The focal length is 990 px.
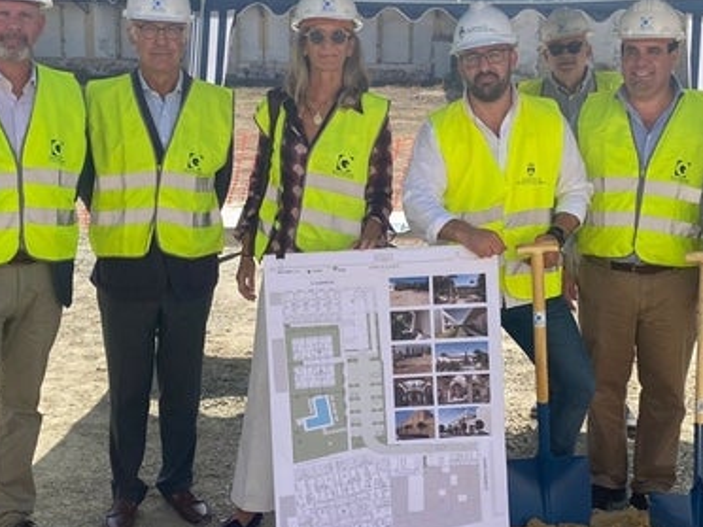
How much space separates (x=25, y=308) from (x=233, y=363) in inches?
121

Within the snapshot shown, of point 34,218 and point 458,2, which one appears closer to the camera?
point 34,218

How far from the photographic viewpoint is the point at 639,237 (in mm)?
4144

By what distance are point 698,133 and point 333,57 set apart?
1.56 meters

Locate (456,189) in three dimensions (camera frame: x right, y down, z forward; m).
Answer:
(0.43, -0.30, 4.02)

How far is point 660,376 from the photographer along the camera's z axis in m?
4.35

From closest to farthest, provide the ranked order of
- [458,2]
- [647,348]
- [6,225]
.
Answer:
[6,225]
[647,348]
[458,2]

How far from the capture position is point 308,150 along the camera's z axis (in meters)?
4.03

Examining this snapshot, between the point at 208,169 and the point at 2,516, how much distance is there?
1.67 metres

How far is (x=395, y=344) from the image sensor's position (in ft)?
12.4

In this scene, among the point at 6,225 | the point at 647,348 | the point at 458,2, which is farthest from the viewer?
the point at 458,2

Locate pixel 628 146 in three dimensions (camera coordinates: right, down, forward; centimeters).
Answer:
(117, -50, 415)

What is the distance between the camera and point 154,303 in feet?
13.5

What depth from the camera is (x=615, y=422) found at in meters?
4.51

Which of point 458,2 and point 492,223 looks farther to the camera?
point 458,2

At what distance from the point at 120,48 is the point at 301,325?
3321cm

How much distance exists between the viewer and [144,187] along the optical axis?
3.98 m

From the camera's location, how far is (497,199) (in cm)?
398

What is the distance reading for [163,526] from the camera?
14.5ft

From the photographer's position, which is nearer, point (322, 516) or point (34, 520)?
point (322, 516)

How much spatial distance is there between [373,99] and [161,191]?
953 millimetres

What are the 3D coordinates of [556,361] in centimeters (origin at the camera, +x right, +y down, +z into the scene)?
(85, 40, 405)

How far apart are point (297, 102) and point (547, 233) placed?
1.15 meters
